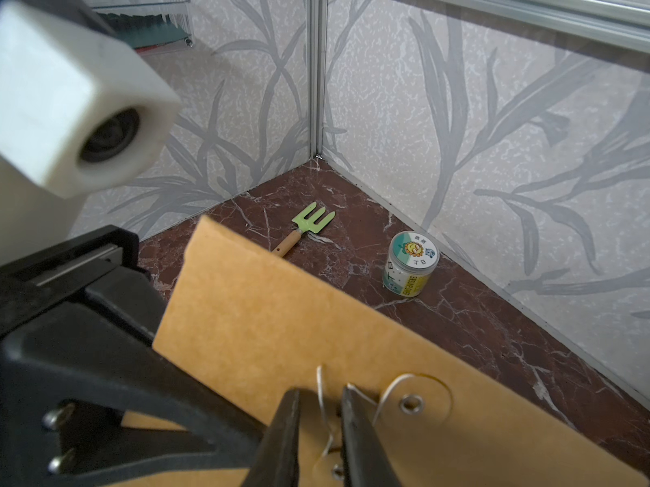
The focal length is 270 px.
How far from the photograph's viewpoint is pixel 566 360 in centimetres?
46.4

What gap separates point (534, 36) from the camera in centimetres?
37.1

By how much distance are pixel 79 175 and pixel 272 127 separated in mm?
704

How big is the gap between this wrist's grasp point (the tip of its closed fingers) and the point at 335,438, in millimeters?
14

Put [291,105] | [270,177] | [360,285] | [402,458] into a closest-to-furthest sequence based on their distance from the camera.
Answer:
[402,458] → [360,285] → [291,105] → [270,177]

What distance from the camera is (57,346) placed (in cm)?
7.5

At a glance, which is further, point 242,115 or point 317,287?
point 242,115

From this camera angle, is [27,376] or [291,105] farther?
[291,105]

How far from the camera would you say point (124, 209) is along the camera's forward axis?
1.915 ft

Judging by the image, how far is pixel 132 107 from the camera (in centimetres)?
6.4

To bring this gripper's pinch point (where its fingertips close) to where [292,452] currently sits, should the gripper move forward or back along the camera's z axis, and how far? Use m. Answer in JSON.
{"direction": "back", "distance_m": 0.023}

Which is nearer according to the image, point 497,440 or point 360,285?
point 497,440

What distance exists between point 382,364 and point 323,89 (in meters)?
0.747

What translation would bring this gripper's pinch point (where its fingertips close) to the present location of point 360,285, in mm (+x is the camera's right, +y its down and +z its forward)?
(69, 25, 439)

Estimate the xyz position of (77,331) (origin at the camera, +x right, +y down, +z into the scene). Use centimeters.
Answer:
(-7.5, 2.5, 8.0)

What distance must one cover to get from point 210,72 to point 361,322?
24.62 inches

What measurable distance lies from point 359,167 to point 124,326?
2.305 ft

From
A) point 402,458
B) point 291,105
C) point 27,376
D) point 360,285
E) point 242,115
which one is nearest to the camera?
point 27,376

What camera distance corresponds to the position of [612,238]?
1.325ft

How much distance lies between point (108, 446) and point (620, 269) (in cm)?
60.2

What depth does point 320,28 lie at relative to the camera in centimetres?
61.5

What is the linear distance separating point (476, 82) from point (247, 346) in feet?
1.716

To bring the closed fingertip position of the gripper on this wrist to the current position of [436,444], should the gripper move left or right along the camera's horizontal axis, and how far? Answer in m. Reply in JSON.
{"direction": "right", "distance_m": 0.039}

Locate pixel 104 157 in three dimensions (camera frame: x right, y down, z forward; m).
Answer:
(-0.057, -0.021, 0.069)

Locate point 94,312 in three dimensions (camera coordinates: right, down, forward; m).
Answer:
(-0.075, 0.021, 0.087)

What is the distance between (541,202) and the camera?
0.452 meters

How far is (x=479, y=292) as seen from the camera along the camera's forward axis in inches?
21.17
